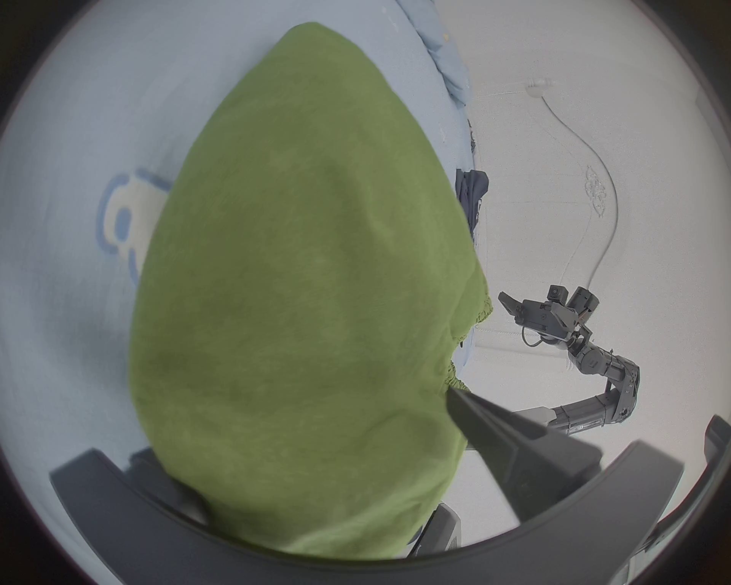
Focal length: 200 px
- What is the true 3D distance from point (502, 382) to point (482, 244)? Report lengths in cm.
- around 58.8cm
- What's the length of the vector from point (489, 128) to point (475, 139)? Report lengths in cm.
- around 9.6cm
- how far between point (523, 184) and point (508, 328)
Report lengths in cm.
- around 61.2cm
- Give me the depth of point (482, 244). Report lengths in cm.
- around 75.2cm
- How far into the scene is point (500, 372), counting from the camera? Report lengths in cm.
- around 67.9cm
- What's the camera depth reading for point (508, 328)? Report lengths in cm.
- around 67.9cm
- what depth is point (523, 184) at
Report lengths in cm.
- around 63.1cm
